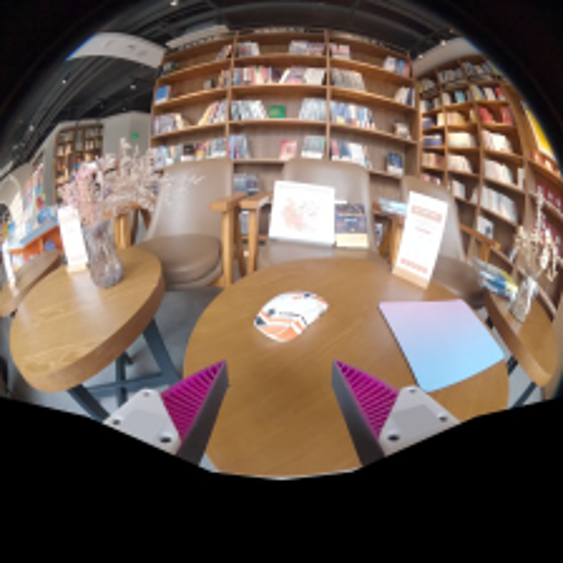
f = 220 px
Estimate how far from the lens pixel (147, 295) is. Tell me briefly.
It's roughly 14.9in from the lens.
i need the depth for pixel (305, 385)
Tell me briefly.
The depth is 9.5in.
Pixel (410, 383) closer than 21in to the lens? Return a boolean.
True
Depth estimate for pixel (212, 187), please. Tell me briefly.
About 39.4in.
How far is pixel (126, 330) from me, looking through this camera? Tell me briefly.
I'd estimate 11.9in.
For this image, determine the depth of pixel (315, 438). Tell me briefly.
The depth is 7.0in.
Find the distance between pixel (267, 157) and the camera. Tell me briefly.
Roughly 73.8in from the viewpoint.
